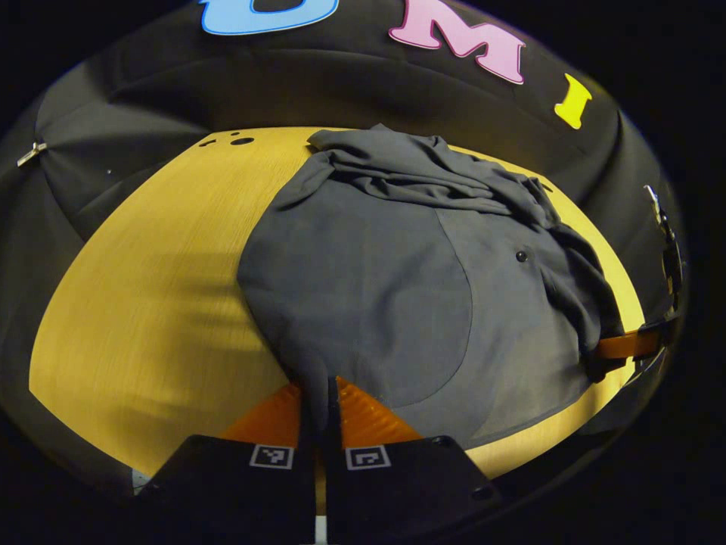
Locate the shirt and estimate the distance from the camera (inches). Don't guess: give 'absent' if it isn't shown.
(383, 303), 7.1 inches

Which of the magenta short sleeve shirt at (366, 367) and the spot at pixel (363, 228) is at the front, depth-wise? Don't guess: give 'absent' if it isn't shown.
absent

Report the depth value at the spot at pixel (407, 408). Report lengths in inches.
About 5.0 inches

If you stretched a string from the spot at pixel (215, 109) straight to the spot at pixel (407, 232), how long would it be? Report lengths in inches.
About 23.2 inches

